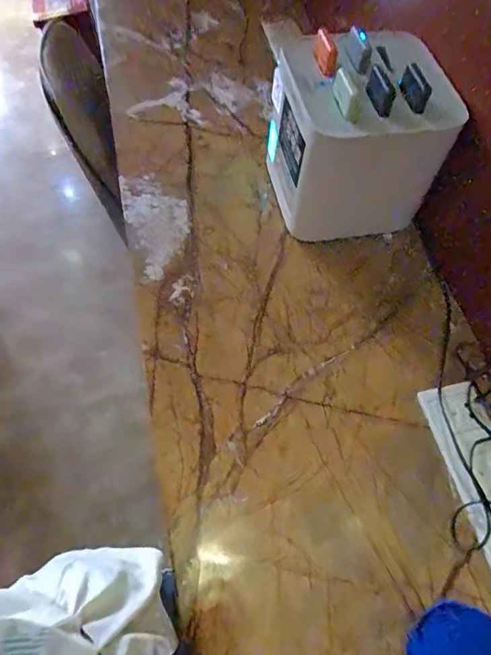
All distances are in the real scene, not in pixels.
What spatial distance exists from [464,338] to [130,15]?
3.075 ft

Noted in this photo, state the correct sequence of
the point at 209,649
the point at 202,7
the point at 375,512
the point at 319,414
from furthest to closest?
the point at 202,7
the point at 319,414
the point at 375,512
the point at 209,649

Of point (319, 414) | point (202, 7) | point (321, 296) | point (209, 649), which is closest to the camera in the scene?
point (209, 649)

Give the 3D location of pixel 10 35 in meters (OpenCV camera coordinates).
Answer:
(-1.024, -1.273, 2.013)

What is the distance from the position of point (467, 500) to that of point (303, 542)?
0.219 metres

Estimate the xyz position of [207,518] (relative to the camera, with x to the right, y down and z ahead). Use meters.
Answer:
(-0.049, 0.244, 0.590)

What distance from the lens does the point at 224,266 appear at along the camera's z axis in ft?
2.542

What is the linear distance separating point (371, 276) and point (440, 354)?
0.533 feet

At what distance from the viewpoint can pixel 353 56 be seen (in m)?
0.644

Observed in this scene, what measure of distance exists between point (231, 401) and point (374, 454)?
0.211 metres

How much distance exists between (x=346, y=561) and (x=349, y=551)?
0.042 ft

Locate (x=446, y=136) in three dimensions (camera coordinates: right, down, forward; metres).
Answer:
(0.296, -0.281, 0.679)

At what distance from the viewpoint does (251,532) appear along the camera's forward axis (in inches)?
22.94

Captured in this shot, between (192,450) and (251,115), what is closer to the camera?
(192,450)

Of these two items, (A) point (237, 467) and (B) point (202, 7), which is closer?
(A) point (237, 467)

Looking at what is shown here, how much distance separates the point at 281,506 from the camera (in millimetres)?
600

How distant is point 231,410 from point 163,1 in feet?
2.810

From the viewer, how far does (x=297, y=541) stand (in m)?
0.580

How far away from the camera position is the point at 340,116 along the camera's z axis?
650 millimetres

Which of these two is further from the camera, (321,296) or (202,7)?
(202,7)

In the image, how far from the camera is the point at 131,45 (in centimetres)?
104.7

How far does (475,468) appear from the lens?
2.055ft

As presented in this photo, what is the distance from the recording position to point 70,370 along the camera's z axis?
153.9 centimetres
